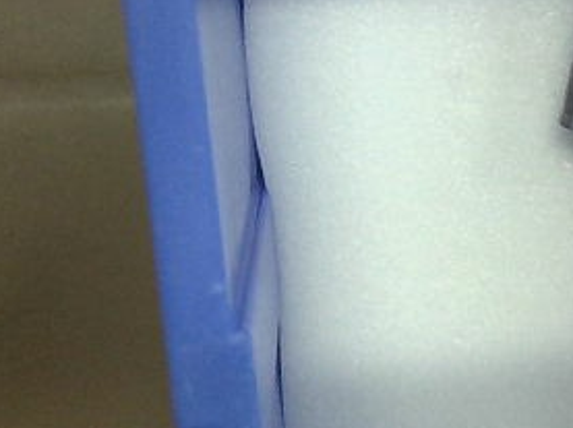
The camera depth at the spot at [387, 1] is 10.0 inches.
Relative to the camera, the spot at [292, 1] sits at a depth of 10.0 inches.
The photo places the spot at [298, 245] at a depth of 10.6 inches.
The depth of the spot at [340, 296] is 10.7 inches.
The vector from the spot at [412, 255] to the spot at [360, 296] has a length of 0.7 inches.
The spot at [387, 1] lies at a distance from the spot at [340, 296] of about 3.3 inches.
